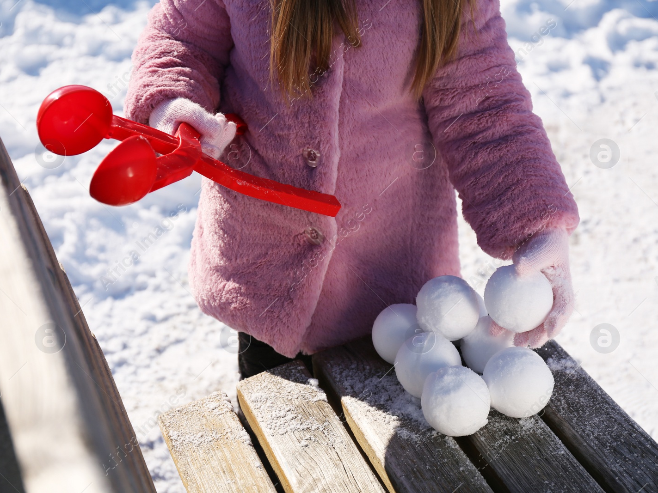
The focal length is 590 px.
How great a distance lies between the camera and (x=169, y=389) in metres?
1.80

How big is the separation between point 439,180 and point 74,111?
2.06 ft

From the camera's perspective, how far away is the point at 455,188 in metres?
1.02

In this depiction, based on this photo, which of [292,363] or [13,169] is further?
[292,363]

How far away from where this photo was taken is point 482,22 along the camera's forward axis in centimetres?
92

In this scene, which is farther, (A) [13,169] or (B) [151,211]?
(B) [151,211]

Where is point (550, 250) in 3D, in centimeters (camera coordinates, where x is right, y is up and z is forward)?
(33, -1, 87)

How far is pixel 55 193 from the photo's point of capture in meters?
2.33

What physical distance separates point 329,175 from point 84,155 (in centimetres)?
188

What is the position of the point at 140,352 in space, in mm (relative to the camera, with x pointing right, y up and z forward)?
(-606, -341, 1885)

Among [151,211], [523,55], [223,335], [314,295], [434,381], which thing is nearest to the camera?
[434,381]

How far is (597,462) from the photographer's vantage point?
33.2 inches

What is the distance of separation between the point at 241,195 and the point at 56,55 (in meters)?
2.60

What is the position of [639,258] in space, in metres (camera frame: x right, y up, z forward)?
(1.13, -0.05, 2.14)

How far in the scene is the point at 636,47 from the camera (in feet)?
10.1

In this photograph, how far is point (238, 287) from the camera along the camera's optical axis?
3.51 ft

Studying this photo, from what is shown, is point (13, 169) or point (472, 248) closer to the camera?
point (13, 169)

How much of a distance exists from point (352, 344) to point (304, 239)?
0.22 m

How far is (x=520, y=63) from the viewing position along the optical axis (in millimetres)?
2939

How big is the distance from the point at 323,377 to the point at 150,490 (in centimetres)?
58

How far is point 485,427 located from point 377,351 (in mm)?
224

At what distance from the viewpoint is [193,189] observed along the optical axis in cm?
238

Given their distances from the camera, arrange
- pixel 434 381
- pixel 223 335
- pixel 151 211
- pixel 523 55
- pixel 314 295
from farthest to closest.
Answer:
pixel 523 55 > pixel 151 211 > pixel 223 335 > pixel 314 295 > pixel 434 381
